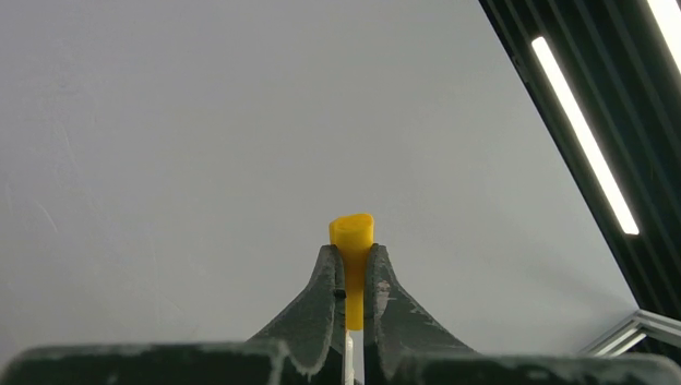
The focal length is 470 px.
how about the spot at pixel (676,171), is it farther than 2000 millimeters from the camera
Yes.

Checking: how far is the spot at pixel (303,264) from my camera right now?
75.6 centimeters.

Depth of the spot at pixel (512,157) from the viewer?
80.6 centimeters.

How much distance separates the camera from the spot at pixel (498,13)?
296.6 centimeters.

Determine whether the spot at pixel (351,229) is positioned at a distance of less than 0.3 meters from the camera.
Yes.

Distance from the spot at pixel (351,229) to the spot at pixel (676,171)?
285.7 centimeters.

